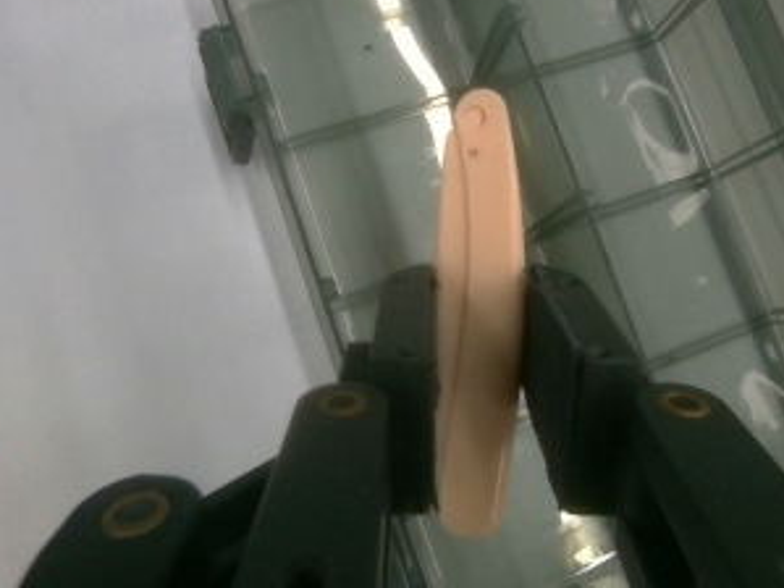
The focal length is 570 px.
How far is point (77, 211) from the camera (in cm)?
15.9
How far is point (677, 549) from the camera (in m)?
0.061
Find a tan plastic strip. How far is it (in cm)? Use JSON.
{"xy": [478, 266], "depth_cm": 8.6}
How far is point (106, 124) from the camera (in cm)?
16.2
